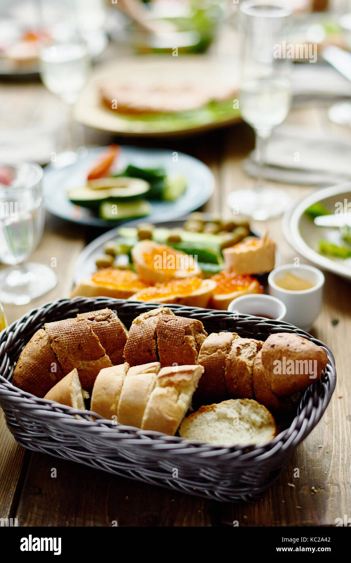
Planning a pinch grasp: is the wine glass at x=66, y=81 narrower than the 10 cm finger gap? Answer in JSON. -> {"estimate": true}
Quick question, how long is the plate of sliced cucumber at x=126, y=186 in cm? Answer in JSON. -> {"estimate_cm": 22.5}
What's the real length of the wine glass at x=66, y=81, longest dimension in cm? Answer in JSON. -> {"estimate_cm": 17.9}
